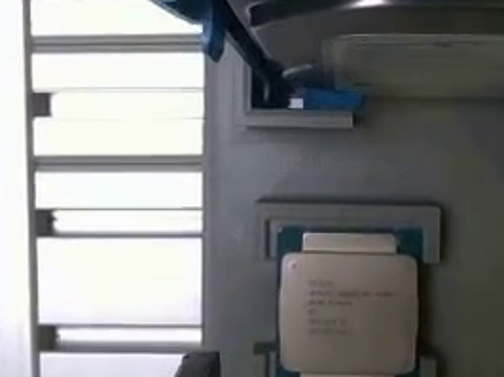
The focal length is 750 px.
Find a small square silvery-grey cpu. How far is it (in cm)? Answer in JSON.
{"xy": [347, 305], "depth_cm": 22.6}
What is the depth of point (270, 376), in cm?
23.4
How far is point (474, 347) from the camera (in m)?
0.239
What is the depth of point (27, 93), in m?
0.250
